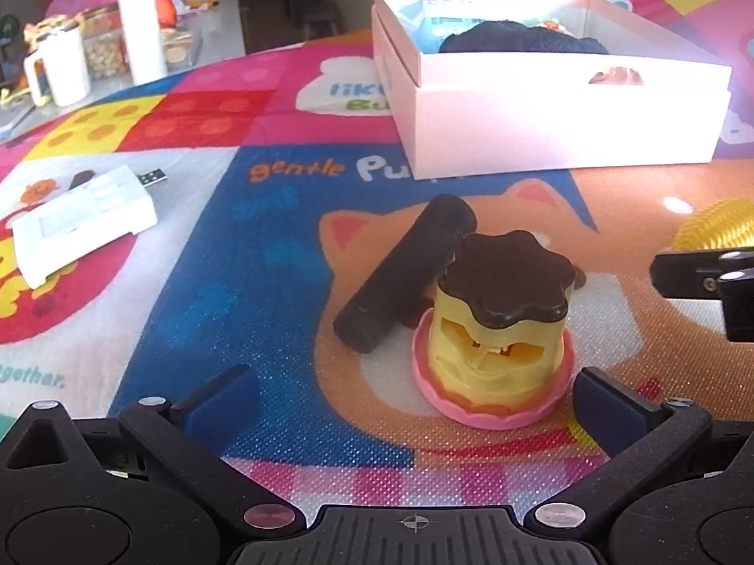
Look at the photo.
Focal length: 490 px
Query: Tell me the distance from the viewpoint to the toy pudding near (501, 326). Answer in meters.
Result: It's 0.121m away.
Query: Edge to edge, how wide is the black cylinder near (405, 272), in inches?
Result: Somewhere near 0.8in.
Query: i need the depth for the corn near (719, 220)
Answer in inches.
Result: The depth is 6.6in.
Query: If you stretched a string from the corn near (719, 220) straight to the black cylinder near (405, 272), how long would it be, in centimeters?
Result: Straight line: 12.6cm.
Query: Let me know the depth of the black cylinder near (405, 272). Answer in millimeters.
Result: 179mm.
